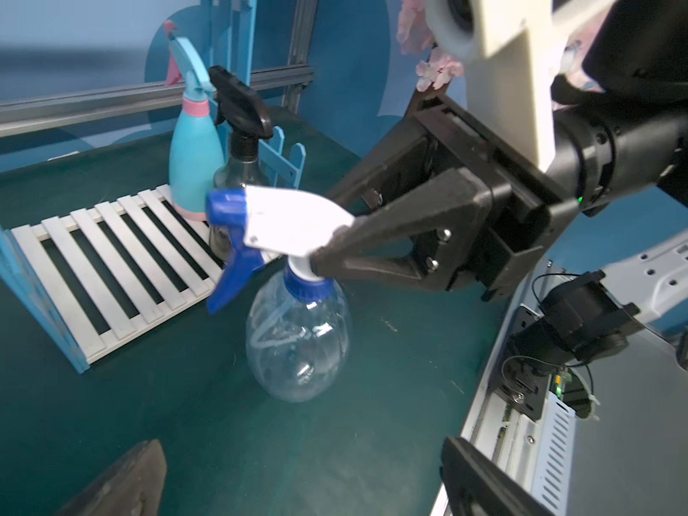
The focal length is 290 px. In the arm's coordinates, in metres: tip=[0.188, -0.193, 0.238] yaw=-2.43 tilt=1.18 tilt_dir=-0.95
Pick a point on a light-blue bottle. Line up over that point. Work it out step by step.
Light-blue bottle: at (194, 173)
Spot straight below the gripper: (246, 505)
Offset right in the image ≈ -0.117 m
Offset up in the image ≈ 0.324 m
Image right, in the arm's axes = (cos(yaw), sin(yaw)) = (cos(-2.43), sin(-2.43)) = (-0.757, -0.653)
Image up, in the arm's axes = (-sin(yaw), cos(yaw)) = (0.653, -0.757)
Move = offset right × image right + offset up × image up = -0.117 × (-0.757, -0.653) + 0.324 × (0.653, -0.757) = (0.300, -0.169) m
New position = tip + move = (0.188, -0.193) + (0.300, -0.169) = (0.488, -0.362) m
Distance to move = √(0.300² + (-0.169)²) = 0.344 m
Lined up to begin with (within 0.02 m)? 0.344 ≥ 0.02, so no
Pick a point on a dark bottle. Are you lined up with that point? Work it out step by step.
Dark bottle: at (241, 165)
Spot straight below the gripper: (246, 505)
Offset right in the image ≈ -0.052 m
Offset up in the image ≈ 0.273 m
Image right, in the arm's axes = (cos(yaw), sin(yaw)) = (cos(-2.43), sin(-2.43)) = (-0.757, -0.653)
Image up, in the arm's axes = (-sin(yaw), cos(yaw)) = (0.653, -0.757)
Move = offset right × image right + offset up × image up = -0.052 × (-0.757, -0.653) + 0.273 × (0.653, -0.757) = (0.218, -0.173) m
New position = tip + move = (0.188, -0.193) + (0.218, -0.173) = (0.406, -0.366) m
Distance to move = √(0.218² + (-0.173)²) = 0.278 m
Lined up (within 0.02 m)? 0.278 ≥ 0.02, so no
